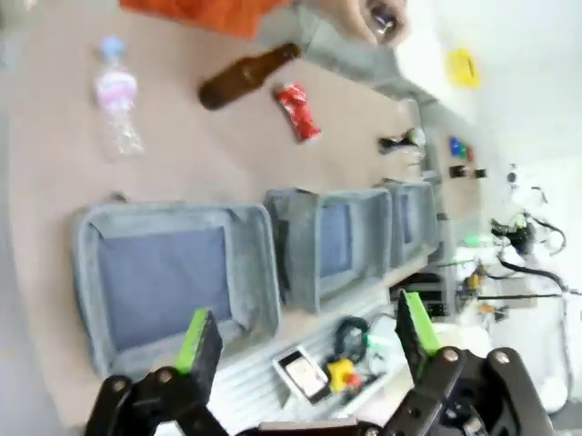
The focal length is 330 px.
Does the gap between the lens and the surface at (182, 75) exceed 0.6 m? no
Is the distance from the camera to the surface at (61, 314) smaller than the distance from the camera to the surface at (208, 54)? yes
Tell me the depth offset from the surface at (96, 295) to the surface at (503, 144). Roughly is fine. 2.52 m
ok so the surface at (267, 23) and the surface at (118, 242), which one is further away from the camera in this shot the surface at (267, 23)
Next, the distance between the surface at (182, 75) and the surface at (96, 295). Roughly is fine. 0.36 m
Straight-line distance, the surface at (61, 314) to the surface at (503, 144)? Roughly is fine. 3.67 m
